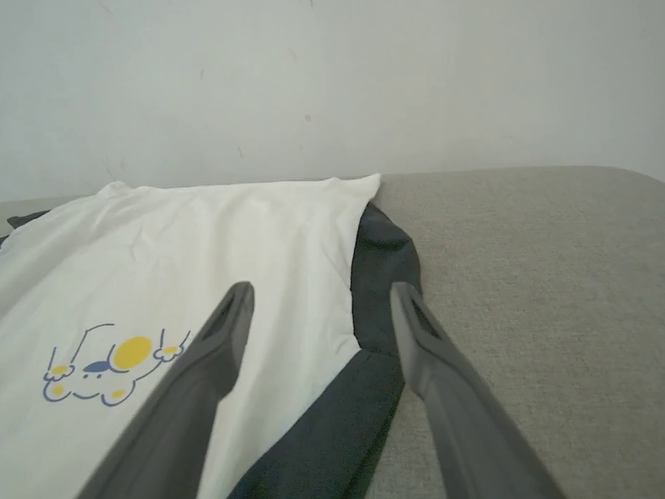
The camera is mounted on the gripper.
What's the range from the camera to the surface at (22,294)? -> 0.271 metres
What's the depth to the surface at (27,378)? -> 0.206 metres
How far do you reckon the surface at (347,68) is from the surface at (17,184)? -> 0.702 metres
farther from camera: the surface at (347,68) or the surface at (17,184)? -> The surface at (17,184)
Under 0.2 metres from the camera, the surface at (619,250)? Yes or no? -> No
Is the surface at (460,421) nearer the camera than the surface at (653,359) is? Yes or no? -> Yes
